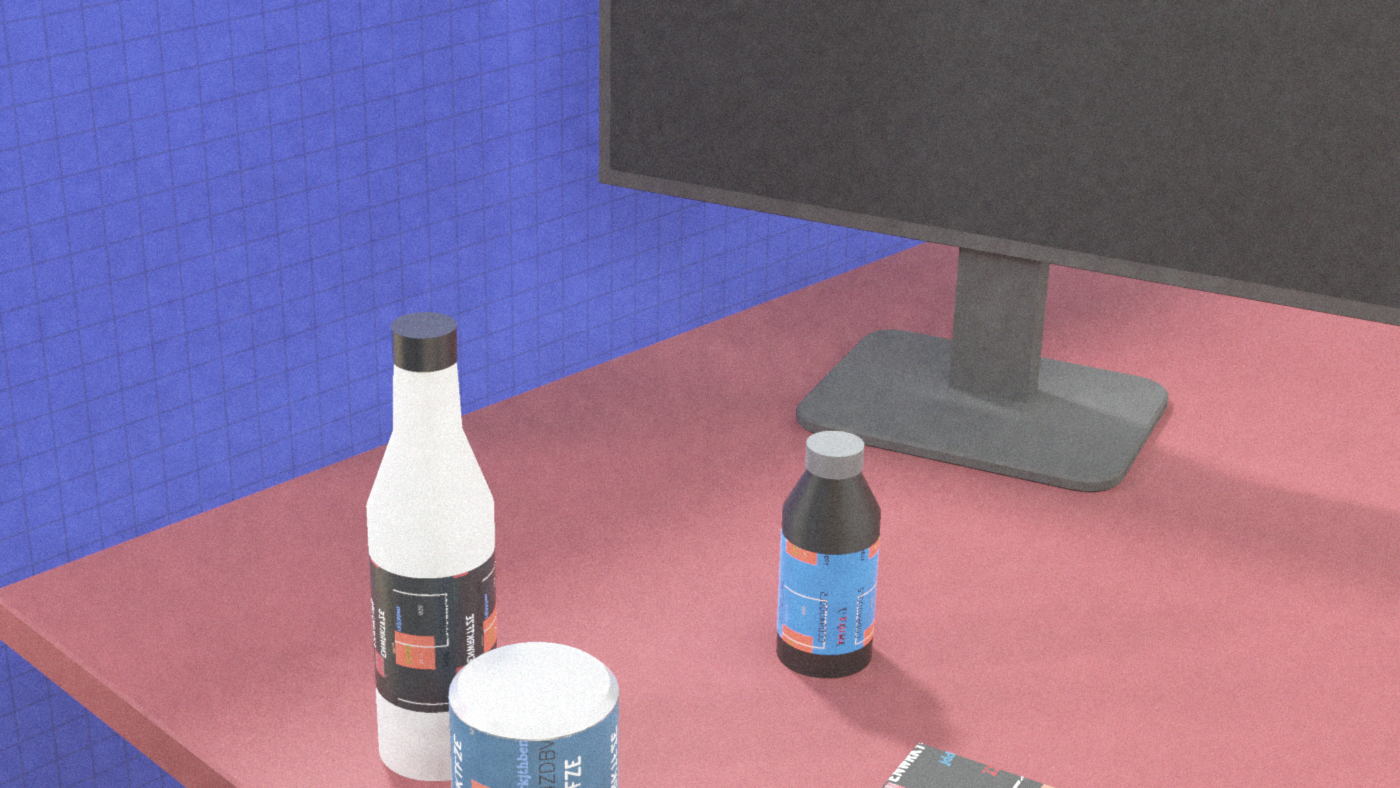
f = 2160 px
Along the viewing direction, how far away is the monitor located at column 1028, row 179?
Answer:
137cm
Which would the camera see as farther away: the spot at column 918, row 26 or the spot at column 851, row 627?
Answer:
The spot at column 918, row 26
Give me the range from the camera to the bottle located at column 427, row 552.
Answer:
100cm
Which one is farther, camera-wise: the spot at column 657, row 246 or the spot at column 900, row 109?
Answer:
The spot at column 657, row 246
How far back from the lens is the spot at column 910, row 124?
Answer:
138cm
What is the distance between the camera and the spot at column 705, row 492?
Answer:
134cm
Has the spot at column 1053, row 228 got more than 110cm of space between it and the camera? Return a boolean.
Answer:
True
